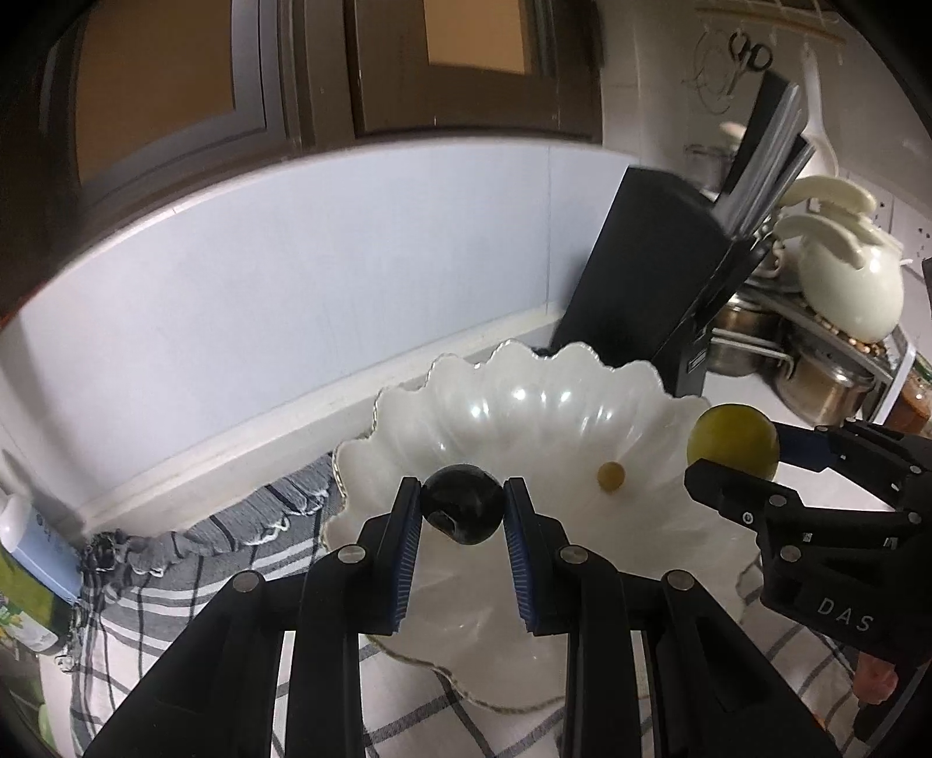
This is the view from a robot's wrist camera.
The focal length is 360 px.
The width of the dark fruit at (461, 501) is 2.8 cm.
By my estimate, the bowl at (545, 422) is 30.9 cm from the camera.
